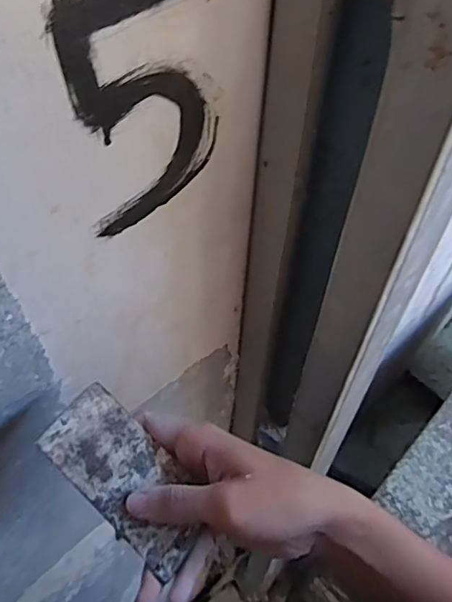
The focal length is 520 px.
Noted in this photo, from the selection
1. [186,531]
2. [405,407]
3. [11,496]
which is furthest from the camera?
[405,407]

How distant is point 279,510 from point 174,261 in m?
0.16

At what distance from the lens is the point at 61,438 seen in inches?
12.08

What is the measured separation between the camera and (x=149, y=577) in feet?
0.98

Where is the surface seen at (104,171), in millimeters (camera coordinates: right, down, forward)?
(-61, -65, 248)

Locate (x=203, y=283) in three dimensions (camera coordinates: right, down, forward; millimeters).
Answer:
(-18, -15, 400)

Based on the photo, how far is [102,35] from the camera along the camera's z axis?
198 millimetres

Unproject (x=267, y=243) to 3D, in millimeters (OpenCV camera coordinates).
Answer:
(30, -44, 388)

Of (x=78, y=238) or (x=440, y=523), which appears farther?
(x=440, y=523)

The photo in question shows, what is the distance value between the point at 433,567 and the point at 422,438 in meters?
0.73

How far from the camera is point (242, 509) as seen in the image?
29.4 centimetres

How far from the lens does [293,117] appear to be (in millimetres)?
291

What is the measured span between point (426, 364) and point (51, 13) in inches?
65.75

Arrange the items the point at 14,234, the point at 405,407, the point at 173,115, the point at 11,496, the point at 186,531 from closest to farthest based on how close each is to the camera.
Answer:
1. the point at 14,234
2. the point at 173,115
3. the point at 186,531
4. the point at 11,496
5. the point at 405,407

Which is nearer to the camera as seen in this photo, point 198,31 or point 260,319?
point 198,31

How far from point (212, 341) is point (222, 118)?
24.2 centimetres

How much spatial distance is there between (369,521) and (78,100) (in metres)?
0.28

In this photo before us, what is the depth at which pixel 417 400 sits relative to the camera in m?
1.66

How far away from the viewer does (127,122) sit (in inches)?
9.41

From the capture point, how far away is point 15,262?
0.800 feet

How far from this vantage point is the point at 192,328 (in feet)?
1.43

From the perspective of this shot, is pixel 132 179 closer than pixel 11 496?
Yes

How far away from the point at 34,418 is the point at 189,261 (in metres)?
0.15
